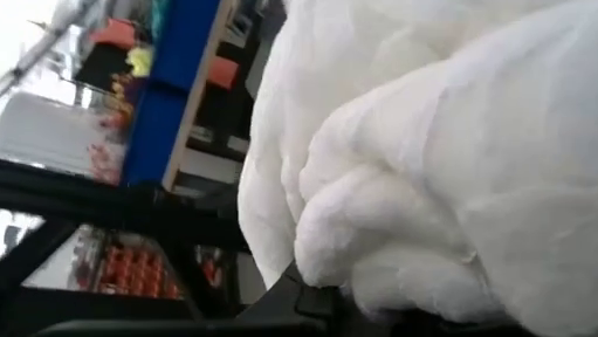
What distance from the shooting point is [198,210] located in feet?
1.221

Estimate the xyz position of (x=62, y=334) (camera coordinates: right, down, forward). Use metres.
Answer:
(-0.022, 0.015, 0.036)

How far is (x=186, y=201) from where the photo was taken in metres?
0.372

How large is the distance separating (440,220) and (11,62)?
3578 mm

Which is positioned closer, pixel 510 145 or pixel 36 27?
pixel 510 145

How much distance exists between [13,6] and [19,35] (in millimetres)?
207

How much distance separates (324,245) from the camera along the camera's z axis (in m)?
0.078

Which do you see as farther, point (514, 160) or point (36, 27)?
point (36, 27)

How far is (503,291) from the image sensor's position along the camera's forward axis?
0.206ft

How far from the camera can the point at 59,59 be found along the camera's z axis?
115.63 inches

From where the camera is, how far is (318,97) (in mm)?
106

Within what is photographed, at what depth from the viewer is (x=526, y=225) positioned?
6.2cm

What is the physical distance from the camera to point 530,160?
6.3 centimetres

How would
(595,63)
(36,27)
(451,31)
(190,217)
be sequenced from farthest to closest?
(36,27)
(190,217)
(451,31)
(595,63)

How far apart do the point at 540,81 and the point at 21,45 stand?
359.5 cm

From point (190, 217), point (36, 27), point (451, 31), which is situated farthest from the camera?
point (36, 27)

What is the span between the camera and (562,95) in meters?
0.061

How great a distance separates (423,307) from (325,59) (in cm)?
6.9

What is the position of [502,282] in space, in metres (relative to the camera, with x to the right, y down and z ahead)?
(0.035, 0.020, 0.063)

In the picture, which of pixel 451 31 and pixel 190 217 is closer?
pixel 451 31

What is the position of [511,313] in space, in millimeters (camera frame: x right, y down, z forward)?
(37, 25, 62)

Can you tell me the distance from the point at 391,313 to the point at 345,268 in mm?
13
